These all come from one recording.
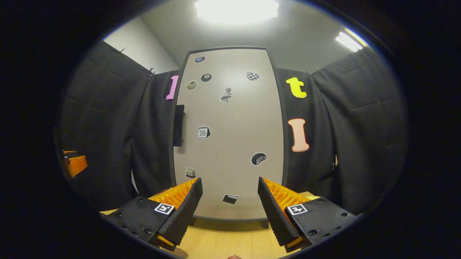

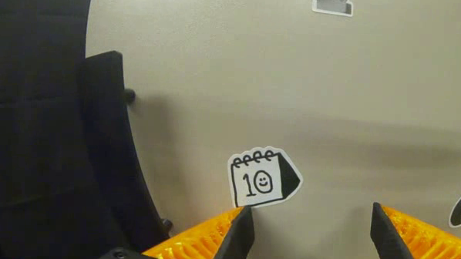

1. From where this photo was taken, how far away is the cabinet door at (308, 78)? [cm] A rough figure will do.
14 cm
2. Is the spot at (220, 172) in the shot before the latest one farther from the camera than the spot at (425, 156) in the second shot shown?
yep
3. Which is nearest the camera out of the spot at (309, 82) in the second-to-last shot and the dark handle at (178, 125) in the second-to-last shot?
the dark handle at (178, 125) in the second-to-last shot
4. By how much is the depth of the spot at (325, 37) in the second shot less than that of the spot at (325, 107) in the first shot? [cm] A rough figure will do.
60 cm
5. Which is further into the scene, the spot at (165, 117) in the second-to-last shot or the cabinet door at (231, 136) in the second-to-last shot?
the spot at (165, 117) in the second-to-last shot
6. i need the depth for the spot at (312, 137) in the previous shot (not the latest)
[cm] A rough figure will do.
84 cm
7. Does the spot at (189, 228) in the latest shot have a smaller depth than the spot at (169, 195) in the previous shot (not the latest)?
nope
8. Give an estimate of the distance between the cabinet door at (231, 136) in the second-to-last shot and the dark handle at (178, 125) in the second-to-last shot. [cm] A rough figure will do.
17 cm
